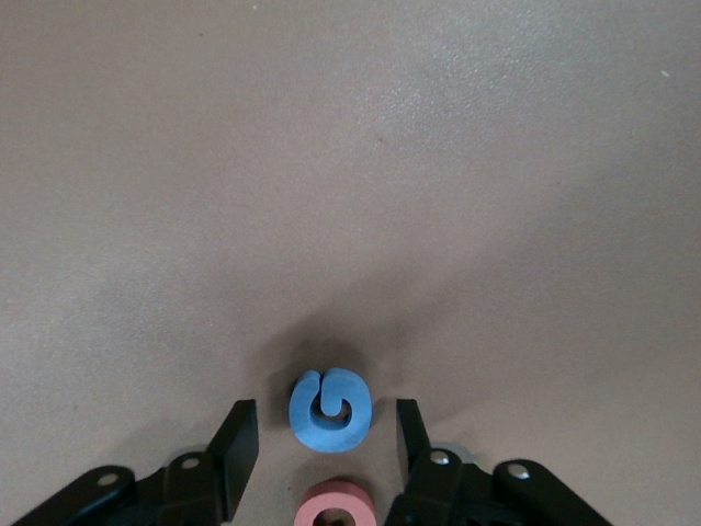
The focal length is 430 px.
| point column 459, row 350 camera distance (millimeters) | 165 |
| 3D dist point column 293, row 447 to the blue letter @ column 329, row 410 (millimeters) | 25 |
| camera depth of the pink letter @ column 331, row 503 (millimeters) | 163 |
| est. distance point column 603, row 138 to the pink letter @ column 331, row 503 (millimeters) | 172 |
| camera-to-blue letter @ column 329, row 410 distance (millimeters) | 161 |
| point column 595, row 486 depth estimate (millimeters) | 172 |
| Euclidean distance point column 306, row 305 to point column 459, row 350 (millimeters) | 62 |
